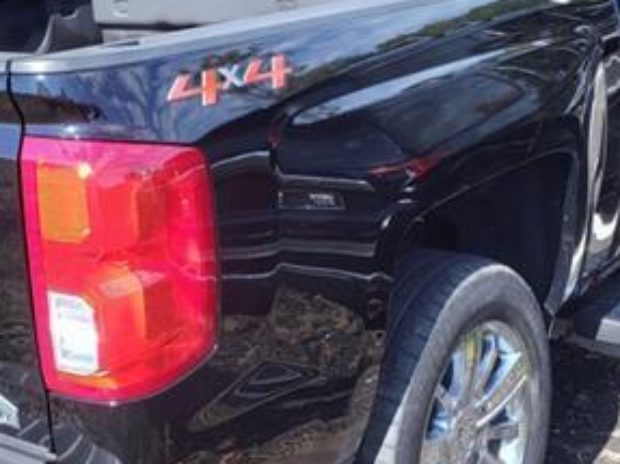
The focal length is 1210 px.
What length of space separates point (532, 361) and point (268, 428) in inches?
44.2

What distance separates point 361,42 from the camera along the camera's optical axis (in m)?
2.58

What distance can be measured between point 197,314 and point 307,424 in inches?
15.9

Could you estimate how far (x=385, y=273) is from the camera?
2597 mm

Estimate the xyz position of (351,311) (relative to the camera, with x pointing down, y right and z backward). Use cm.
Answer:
(16, 8, -250)

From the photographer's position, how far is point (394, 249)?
2.64 metres

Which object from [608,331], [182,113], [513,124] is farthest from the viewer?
[608,331]

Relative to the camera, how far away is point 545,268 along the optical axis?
11.3 ft

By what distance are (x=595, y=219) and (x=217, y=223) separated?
5.57ft

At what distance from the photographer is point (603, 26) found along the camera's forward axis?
11.3 feet

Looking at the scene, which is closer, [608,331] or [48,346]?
[48,346]

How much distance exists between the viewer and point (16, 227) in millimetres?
2106

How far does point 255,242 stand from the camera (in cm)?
226

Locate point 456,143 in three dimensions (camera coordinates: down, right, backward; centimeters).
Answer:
(-20, 33, -280)

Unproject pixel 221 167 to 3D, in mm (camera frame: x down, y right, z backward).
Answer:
(-117, -160, -2177)

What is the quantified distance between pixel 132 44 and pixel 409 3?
839 millimetres

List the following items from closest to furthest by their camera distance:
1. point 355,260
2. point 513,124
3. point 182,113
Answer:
point 182,113, point 355,260, point 513,124

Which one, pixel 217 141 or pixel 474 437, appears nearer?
pixel 217 141

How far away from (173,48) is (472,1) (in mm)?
1045

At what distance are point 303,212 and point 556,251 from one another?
127cm

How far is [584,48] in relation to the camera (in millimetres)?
3343

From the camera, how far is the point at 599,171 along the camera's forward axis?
350cm

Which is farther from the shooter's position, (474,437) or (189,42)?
(474,437)
